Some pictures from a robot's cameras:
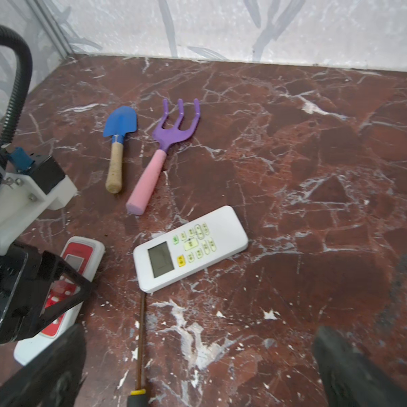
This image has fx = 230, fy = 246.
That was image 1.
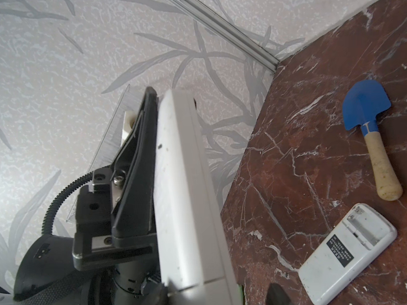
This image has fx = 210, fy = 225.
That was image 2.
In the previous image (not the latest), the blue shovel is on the left.
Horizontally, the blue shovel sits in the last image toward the right.
